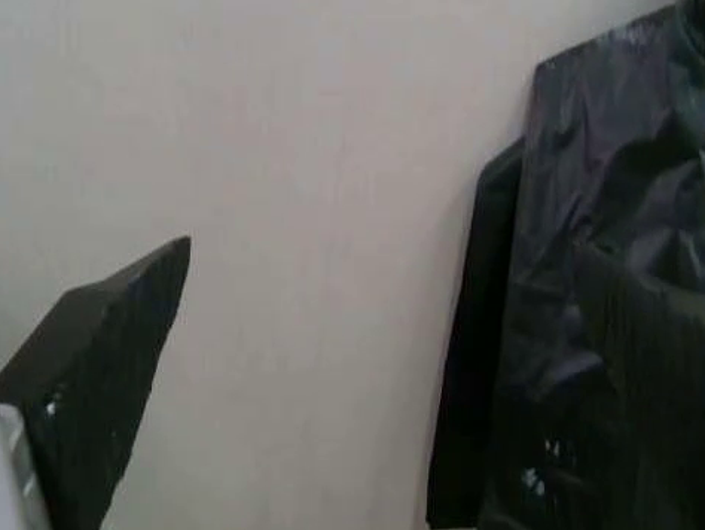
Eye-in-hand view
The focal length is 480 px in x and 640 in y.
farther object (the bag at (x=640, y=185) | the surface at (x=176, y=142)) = The surface at (x=176, y=142)
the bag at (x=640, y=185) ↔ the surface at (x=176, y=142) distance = 13.3 inches
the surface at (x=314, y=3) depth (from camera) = 13.9 inches
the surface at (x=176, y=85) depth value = 14.4 inches
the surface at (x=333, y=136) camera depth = 15.0 inches
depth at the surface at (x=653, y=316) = 3.7 inches
